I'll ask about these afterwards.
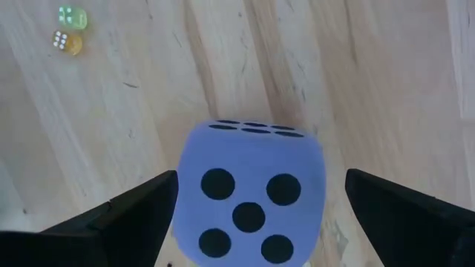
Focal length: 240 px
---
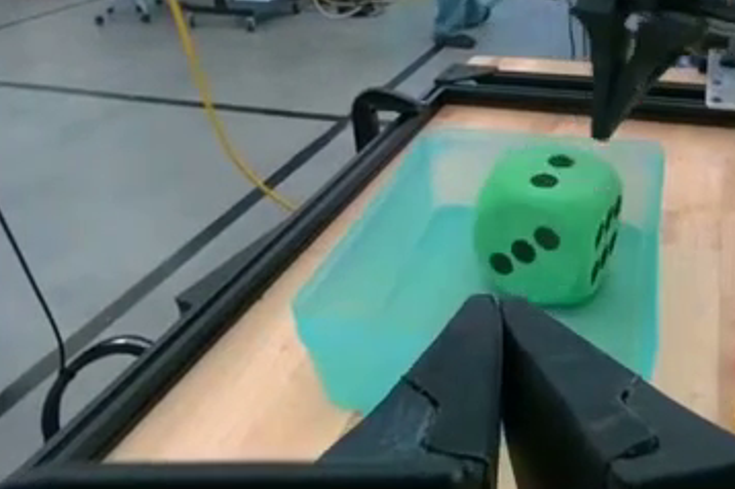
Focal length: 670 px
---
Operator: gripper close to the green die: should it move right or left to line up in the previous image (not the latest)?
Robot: left
